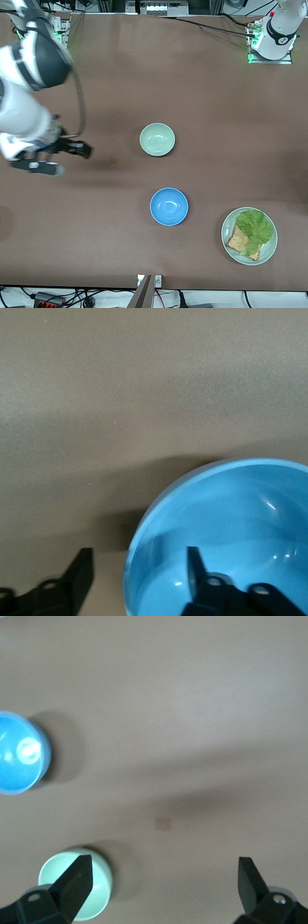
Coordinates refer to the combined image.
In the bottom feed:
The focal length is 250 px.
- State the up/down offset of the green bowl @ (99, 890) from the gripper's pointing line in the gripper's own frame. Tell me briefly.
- 20.3 centimeters down.
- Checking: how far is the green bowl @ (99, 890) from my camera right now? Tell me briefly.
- Roughly 47.0 centimeters.
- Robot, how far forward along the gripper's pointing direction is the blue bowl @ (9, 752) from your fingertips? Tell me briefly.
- 28.7 centimeters from the fingertips.
